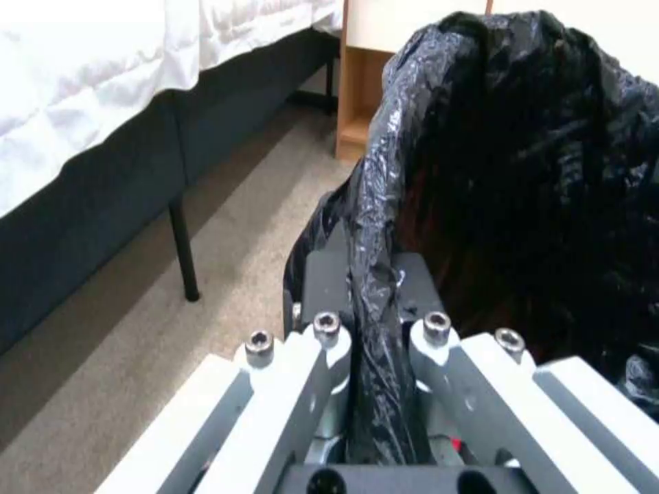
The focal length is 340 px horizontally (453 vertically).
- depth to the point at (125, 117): 358 millimetres
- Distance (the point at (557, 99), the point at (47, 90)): 355 millimetres
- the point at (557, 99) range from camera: 162 millimetres
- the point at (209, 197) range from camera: 919 millimetres
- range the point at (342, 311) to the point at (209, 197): 893 millimetres
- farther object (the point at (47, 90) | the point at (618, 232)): the point at (47, 90)
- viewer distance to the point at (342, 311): 97 millimetres
